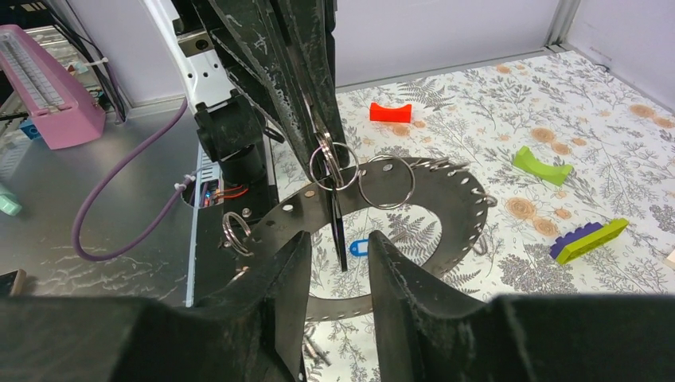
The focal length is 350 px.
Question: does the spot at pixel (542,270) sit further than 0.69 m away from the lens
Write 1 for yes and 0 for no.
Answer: 0

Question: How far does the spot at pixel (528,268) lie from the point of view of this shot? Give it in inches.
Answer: About 16.8 in.

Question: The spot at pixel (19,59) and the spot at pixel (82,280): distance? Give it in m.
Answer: About 0.401 m.

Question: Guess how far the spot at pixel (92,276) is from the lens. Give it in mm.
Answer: About 459 mm.

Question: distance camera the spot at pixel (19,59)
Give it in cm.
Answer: About 56.4 cm.

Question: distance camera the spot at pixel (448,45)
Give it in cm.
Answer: About 81.3 cm.

